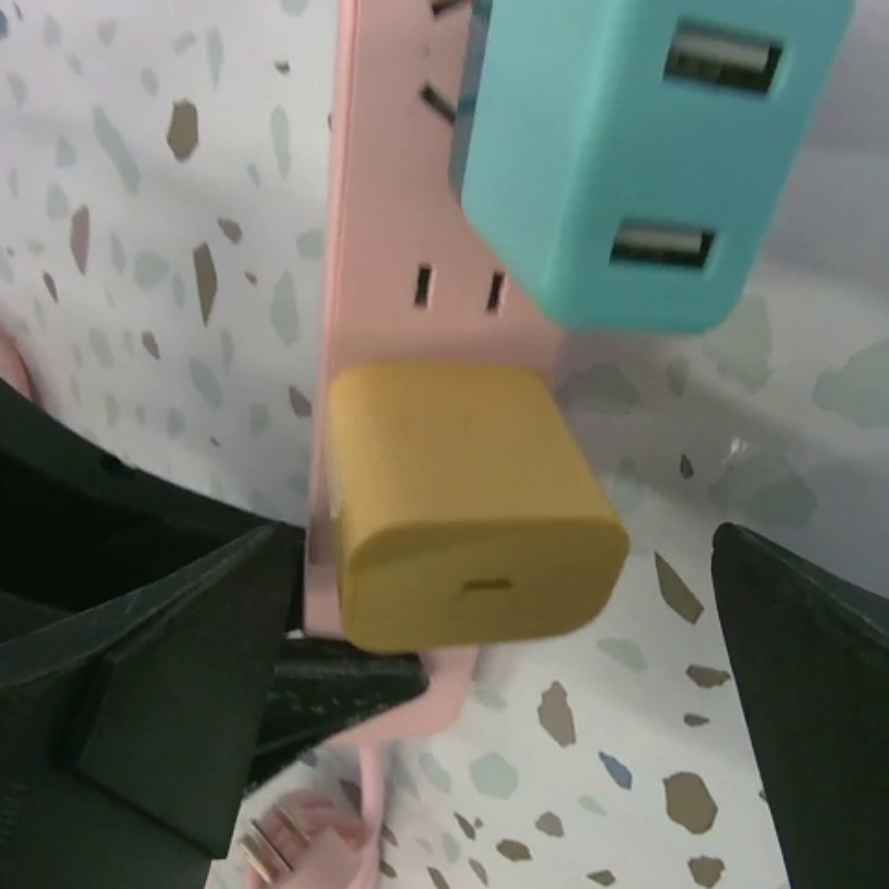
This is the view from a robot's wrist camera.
- With columns numbered from the right edge, is the column shift that would bring the light blue power strip at (630, 130) to the centre positive or negative?
- Positive
- With y growing downward, would a filter keeping objects whose y is smaller than the y of the yellow plug at (478, 528) keep the light blue power strip at (630, 130)?
- Yes
- If image x increased to the left instead, would the x of the yellow plug at (478, 528) minus the x of the light blue power strip at (630, 130) be positive or negative?
- Positive
